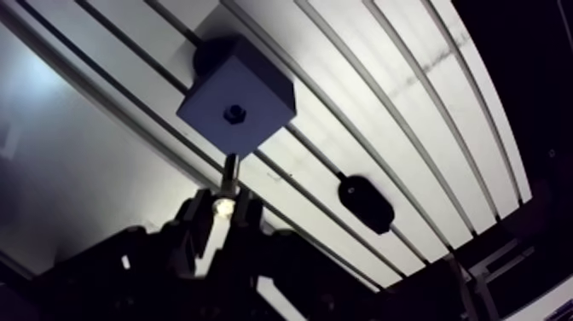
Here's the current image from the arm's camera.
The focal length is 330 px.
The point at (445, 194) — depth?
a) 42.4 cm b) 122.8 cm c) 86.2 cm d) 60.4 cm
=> a) 42.4 cm
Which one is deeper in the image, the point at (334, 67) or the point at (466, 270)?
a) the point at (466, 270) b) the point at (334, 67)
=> a) the point at (466, 270)
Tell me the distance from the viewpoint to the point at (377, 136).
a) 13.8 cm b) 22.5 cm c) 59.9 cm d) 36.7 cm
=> d) 36.7 cm
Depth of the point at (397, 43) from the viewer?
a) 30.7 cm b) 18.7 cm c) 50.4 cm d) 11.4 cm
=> a) 30.7 cm
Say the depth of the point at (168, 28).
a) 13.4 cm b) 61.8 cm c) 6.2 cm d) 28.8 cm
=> d) 28.8 cm
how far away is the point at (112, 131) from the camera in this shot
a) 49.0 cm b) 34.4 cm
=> b) 34.4 cm
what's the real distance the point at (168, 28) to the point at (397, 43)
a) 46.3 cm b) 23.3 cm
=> b) 23.3 cm
